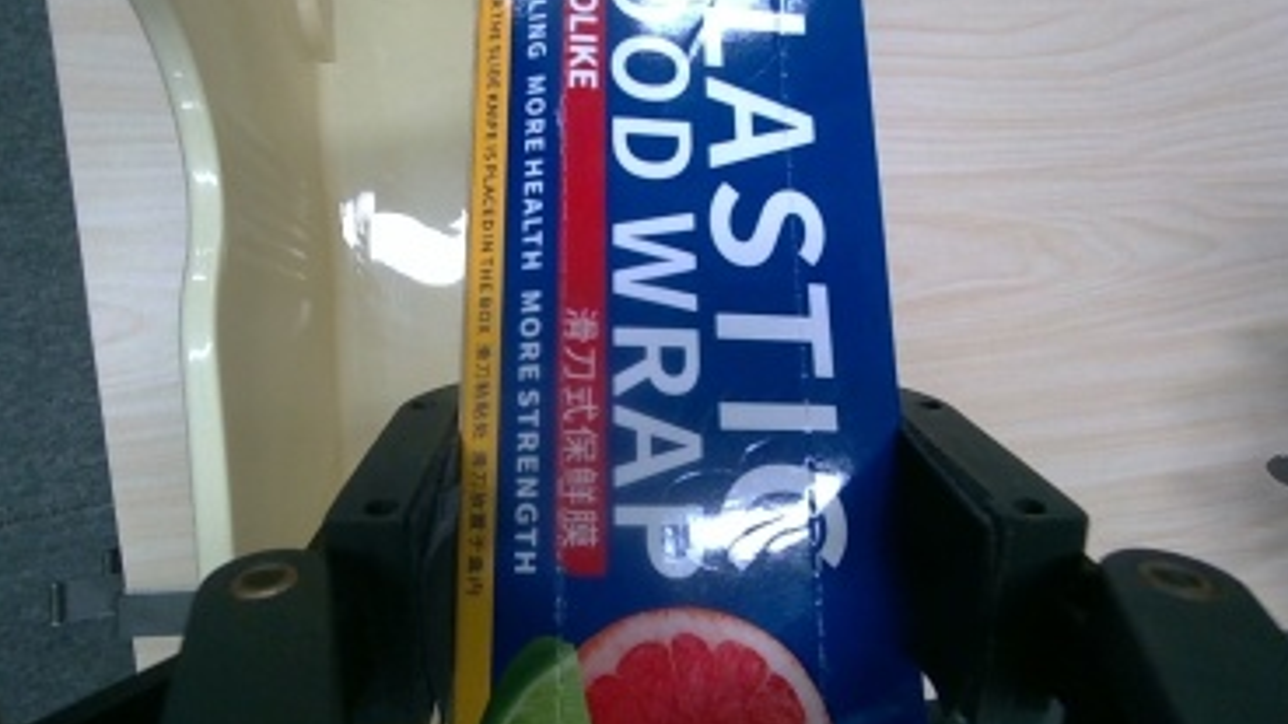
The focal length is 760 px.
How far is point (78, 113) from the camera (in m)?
0.34
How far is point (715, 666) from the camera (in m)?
0.08
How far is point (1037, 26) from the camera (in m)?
0.42
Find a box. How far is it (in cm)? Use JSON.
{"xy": [687, 676], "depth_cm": 8.0}
